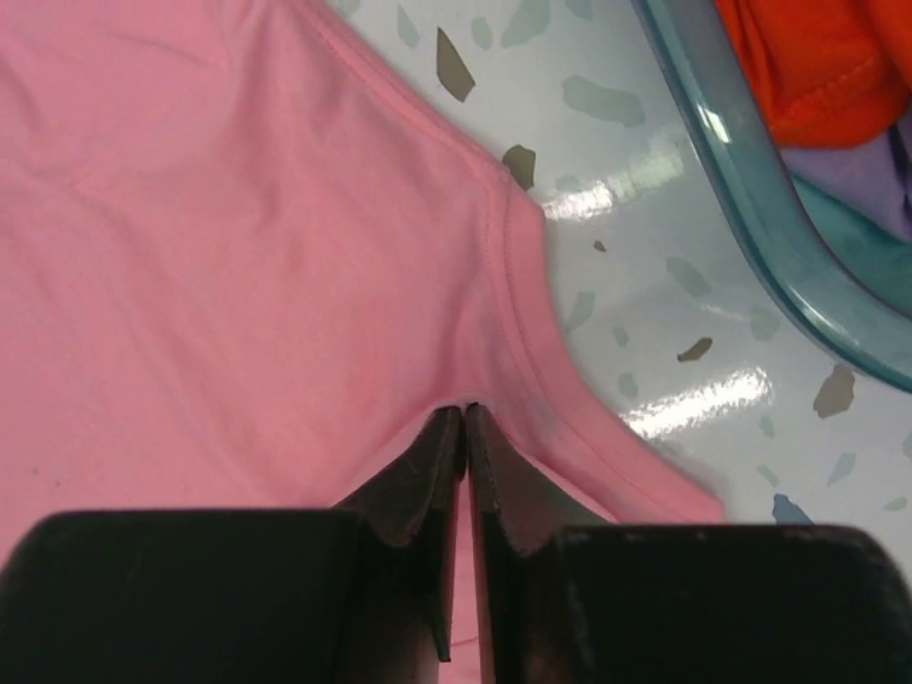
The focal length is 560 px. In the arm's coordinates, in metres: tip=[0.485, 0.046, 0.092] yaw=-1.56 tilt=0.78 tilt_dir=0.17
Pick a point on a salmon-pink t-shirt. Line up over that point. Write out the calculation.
Salmon-pink t-shirt: pixel (264, 262)
Going straight down, the gripper lands at: (493, 374)
Gap right in the image ≈ -0.095 m
Gap up in the image ≈ 0.044 m
Image right, in the arm's axes = (cos(yaw), sin(yaw)) = (cos(-1.56), sin(-1.56)) = (0.011, -1.000)
Image up, in the arm's axes = (-sin(yaw), cos(yaw)) = (1.000, 0.011)
Move = gap right * image right + gap up * image up = -0.095 * (0.011, -1.000) + 0.044 * (1.000, 0.011) = (0.043, 0.095) m
Target = tip + move = (0.485, 0.046) + (0.043, 0.095) = (0.528, 0.141) m
Distance to move = sqrt(0.043^2 + 0.095^2) = 0.104 m
Lined up already (within 0.02 m)? 0.104 >= 0.02, so no
